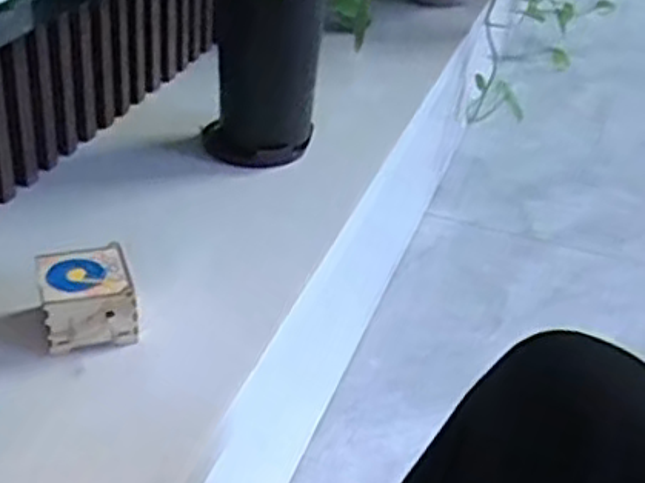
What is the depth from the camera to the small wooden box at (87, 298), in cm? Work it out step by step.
Opposite edges: (81, 250), (95, 347)
Real size parallel to the image plane ≈ 8.0 cm
Size in pixels = sqrt((95 - 81)^2 + (347 - 250)^2) = 98 px
Focal length ≈ 870 px
Distance from the camera = focal length * real size / size in pixels = 870 * 8.0 / 98 = 71.0 cm
